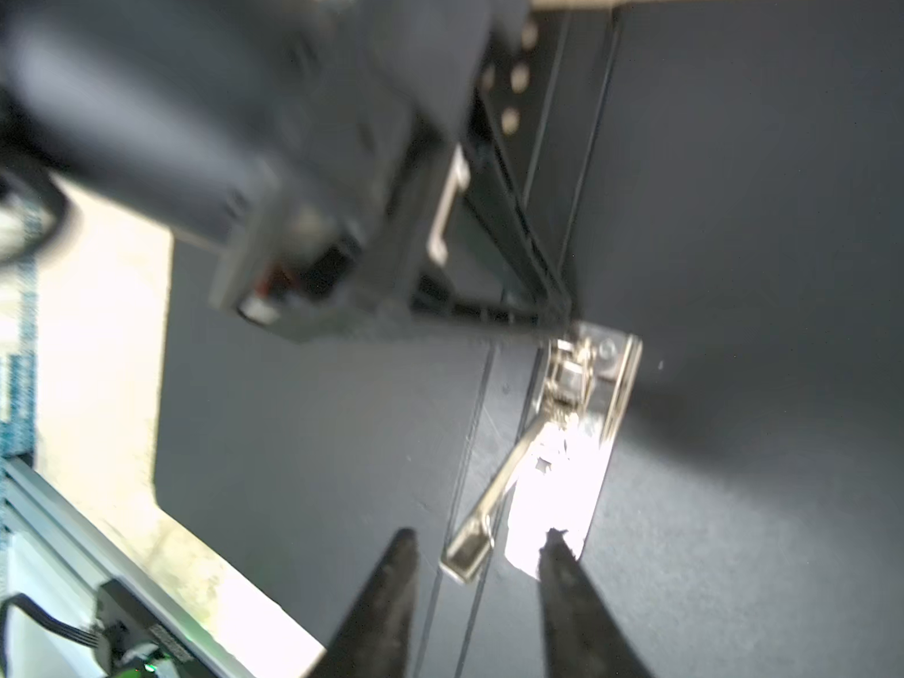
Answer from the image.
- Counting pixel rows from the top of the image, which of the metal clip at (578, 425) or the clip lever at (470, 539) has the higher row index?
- The clip lever.
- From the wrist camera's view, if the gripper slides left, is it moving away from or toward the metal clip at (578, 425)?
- Away from.
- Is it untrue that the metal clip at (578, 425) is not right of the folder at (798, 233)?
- No.
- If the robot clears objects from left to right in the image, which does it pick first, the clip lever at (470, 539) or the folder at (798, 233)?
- The clip lever.
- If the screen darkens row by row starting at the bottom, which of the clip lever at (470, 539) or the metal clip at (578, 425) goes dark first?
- The clip lever.
